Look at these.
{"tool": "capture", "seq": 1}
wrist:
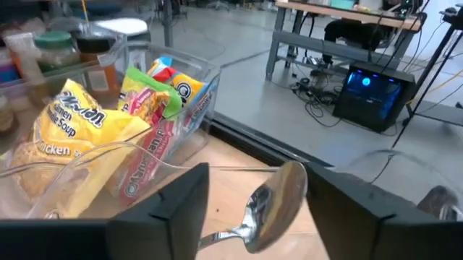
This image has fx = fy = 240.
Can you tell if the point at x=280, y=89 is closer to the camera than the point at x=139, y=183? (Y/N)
N.
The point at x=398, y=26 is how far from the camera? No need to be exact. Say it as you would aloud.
Six feet.
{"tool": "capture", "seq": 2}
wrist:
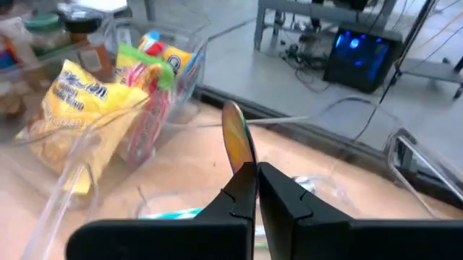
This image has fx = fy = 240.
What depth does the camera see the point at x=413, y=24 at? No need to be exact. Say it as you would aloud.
Seven feet.
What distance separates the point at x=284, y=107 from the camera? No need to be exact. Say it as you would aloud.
Six feet.
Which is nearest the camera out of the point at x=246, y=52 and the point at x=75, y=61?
The point at x=75, y=61.
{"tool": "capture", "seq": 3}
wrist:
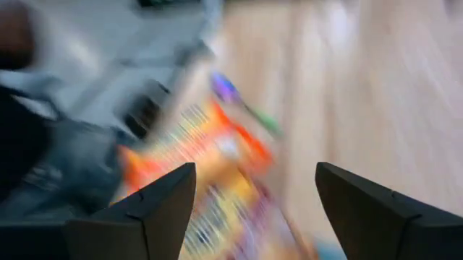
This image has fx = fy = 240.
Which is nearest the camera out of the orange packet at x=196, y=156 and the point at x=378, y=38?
The orange packet at x=196, y=156.
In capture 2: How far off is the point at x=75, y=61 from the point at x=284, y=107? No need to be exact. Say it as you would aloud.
Five feet.
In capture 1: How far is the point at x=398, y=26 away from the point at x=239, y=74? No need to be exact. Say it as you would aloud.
Five feet.
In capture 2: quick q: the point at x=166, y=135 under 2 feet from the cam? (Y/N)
Y.
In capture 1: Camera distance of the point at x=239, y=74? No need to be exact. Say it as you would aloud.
Nine feet.
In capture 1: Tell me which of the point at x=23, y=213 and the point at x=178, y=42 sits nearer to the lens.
The point at x=23, y=213.
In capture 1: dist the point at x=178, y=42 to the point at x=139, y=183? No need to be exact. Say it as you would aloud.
Twelve feet.
